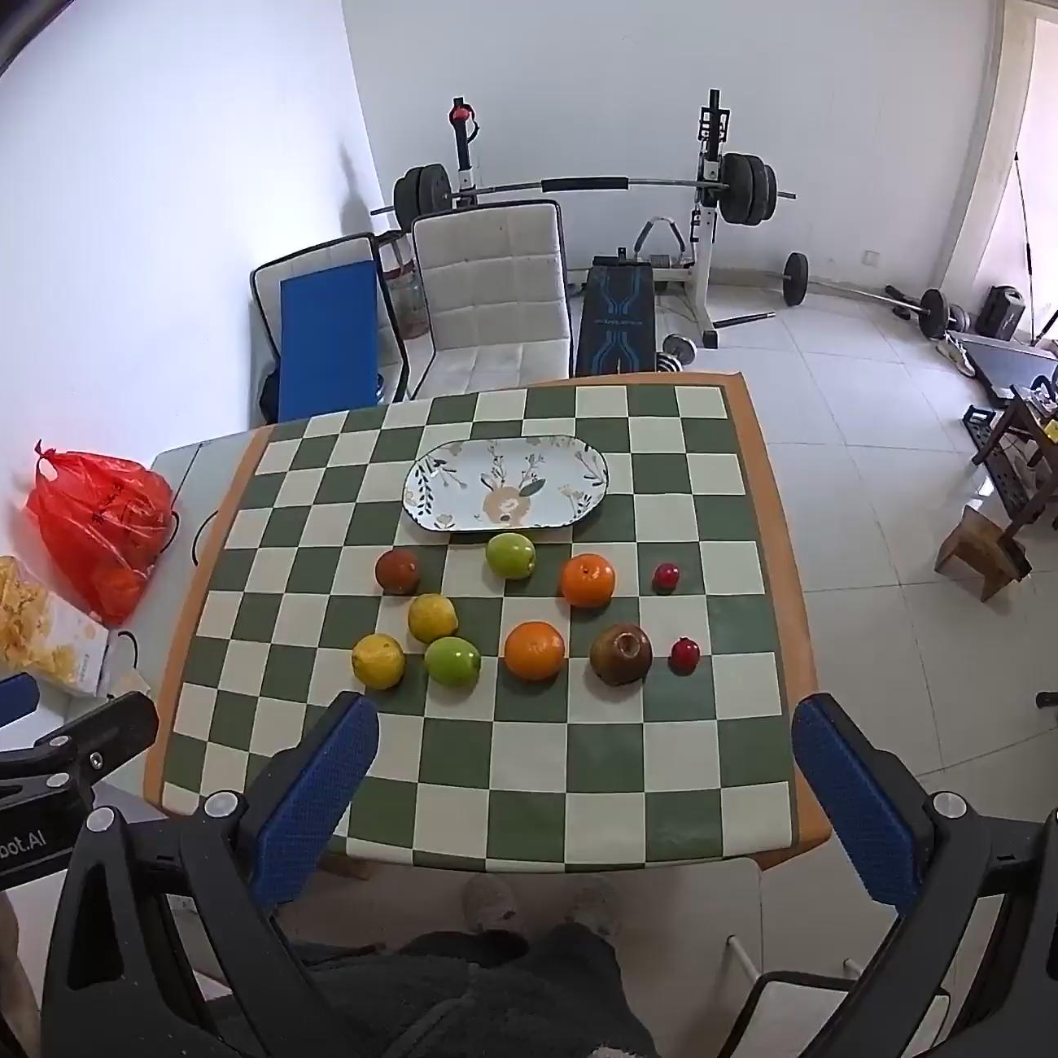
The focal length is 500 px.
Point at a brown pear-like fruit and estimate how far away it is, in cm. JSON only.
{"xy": [620, 652], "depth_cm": 49.8}
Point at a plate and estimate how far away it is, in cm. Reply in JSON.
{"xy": [503, 483], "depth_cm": 68.2}
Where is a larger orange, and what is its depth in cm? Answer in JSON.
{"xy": [535, 644], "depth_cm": 52.1}
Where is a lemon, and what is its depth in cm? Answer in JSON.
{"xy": [376, 659], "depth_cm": 50.7}
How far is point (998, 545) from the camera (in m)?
1.192
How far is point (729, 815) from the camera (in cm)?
45.3
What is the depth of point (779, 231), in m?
2.030
